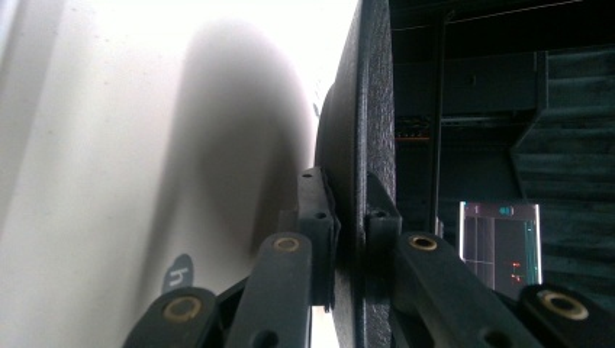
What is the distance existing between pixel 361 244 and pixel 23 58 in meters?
0.11

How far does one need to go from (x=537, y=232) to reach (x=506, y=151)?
527mm

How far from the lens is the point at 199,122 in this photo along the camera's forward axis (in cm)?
15.3

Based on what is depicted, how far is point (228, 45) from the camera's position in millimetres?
170

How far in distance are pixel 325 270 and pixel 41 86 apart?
98 millimetres

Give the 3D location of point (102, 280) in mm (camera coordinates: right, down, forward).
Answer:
(-73, 38, 111)

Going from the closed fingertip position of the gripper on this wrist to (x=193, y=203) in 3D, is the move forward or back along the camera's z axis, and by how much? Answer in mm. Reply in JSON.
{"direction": "forward", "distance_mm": 39}

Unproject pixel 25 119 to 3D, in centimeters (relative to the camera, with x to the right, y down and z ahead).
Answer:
(-8.0, -1.5, 8.9)

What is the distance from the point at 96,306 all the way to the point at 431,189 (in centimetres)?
118.3

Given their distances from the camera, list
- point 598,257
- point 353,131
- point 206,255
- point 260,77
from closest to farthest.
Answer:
point 353,131, point 206,255, point 260,77, point 598,257

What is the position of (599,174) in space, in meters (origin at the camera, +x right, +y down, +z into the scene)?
(1.592, 0.005, 1.703)

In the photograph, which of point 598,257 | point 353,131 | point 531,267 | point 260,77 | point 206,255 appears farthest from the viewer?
point 598,257

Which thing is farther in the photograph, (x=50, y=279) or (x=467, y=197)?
(x=467, y=197)

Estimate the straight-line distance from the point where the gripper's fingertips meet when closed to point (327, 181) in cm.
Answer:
0.4

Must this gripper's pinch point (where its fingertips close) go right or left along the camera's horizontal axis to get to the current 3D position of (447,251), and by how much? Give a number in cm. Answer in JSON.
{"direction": "right", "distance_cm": 2.2}

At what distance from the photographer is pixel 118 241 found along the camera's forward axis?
0.381 ft

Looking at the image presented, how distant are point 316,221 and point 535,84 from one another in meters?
1.67

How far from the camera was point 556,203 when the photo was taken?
1.75 meters

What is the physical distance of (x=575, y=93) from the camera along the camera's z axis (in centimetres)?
177.9

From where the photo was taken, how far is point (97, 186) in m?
0.11

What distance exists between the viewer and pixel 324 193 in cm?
9.6

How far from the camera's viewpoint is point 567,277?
1691 mm

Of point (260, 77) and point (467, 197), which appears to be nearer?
point (260, 77)

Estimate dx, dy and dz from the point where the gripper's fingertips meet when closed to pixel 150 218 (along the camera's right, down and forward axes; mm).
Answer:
(-73, 12, 16)

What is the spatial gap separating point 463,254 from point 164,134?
169.8 cm

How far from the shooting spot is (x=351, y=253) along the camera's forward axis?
8.0cm

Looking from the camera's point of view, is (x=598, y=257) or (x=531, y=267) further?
(x=598, y=257)
